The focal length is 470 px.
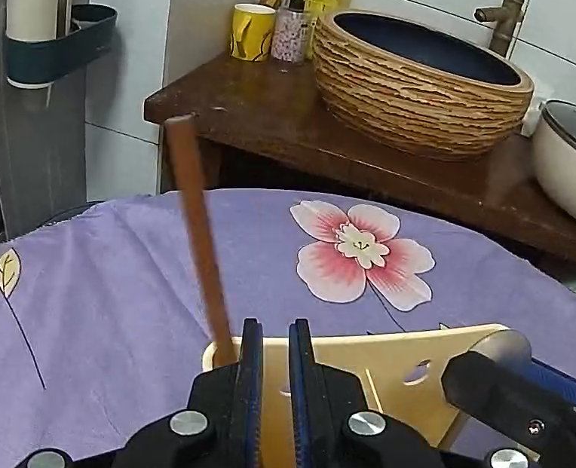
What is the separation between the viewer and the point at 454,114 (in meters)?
0.60

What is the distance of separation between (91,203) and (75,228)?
575mm

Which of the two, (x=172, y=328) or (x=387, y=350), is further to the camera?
(x=172, y=328)

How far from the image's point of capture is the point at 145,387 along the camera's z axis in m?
0.30

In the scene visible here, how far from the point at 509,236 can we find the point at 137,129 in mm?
648

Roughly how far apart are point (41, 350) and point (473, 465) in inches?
12.63

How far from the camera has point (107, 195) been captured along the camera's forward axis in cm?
90.7

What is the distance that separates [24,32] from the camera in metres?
0.48

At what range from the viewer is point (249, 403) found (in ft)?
0.29

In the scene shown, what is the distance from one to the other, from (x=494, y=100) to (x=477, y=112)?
3.2 centimetres

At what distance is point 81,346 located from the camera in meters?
0.32

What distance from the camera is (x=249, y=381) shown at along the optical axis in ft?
0.31

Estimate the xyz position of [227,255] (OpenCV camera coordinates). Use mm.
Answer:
(-55, 19, 420)

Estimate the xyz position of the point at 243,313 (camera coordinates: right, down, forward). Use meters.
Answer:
(-0.036, 0.066, 0.377)

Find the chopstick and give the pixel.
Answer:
[199, 246]

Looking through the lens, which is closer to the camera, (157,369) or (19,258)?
(157,369)

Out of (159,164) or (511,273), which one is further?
(159,164)

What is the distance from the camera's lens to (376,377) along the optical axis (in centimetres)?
19.9
